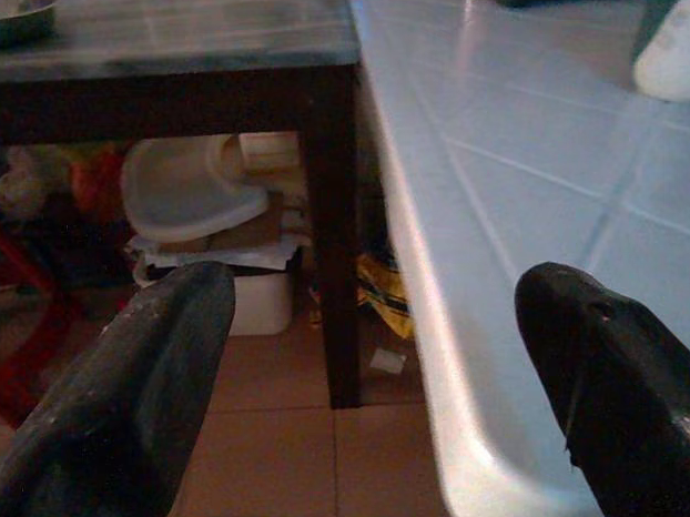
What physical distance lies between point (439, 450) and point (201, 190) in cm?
89.0

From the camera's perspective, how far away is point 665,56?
276 millimetres

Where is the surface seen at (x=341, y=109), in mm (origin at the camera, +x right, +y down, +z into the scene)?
(-4, -155, 469)

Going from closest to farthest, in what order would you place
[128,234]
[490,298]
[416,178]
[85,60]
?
[490,298]
[416,178]
[85,60]
[128,234]

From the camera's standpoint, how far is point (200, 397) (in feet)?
0.264

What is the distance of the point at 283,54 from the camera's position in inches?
16.58

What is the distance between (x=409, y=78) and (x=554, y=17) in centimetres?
22.4

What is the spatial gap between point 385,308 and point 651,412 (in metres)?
0.853

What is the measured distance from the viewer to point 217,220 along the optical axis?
905 millimetres

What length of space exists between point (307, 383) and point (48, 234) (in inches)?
28.86

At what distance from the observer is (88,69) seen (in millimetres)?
421

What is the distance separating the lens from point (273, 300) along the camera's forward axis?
0.985 meters

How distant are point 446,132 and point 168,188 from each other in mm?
820

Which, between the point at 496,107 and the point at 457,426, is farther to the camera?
the point at 496,107

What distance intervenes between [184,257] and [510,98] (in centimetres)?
75.1

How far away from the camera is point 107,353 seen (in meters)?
0.065

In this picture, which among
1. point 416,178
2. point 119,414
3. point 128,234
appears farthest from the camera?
point 128,234

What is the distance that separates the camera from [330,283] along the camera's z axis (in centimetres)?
66.6

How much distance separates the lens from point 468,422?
0.132 meters

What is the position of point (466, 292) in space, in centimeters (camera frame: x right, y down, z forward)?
(4.6, 1.3, 17.0)

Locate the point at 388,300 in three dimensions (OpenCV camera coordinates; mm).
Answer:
(88, 85, 899)

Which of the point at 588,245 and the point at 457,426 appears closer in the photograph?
the point at 457,426

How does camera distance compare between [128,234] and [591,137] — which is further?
[128,234]
